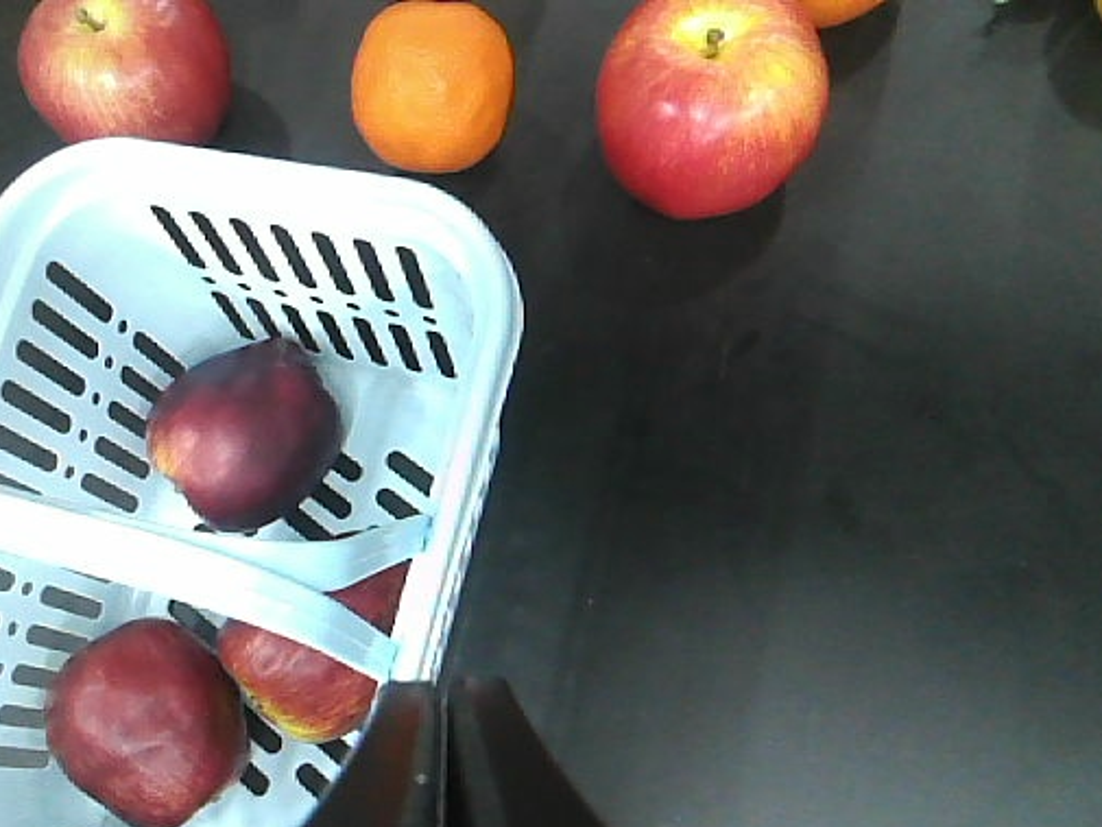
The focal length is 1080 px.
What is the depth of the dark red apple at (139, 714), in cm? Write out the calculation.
True size ≈ 8.0 cm
Edge pixels: (84, 646), (208, 801)
Size in the image = √((208 - 84)² + (801 - 646)²) = 198 px
Depth = focal length · true size / size in the image = 1080 · 8.0 / 198 = 43.6 cm
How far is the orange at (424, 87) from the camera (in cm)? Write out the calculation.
True size ≈ 7.5 cm
Edge pixels: (352, 87), (513, 87)
Size in the image = 513 - 352 = 161 px
Depth = focal length · true size / size in the image = 1080 · 7.5 / 161 = 50.3 cm
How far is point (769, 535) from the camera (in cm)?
46.6
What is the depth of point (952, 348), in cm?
47.7
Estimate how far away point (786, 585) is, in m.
0.458
